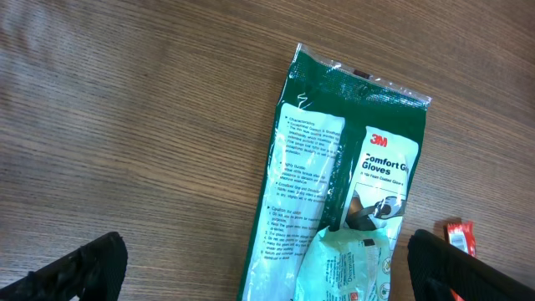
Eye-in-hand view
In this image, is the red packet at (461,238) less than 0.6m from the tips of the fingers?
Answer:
Yes
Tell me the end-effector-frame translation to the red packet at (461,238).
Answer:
Right 0.189m, then down 0.120m, then forward 0.128m
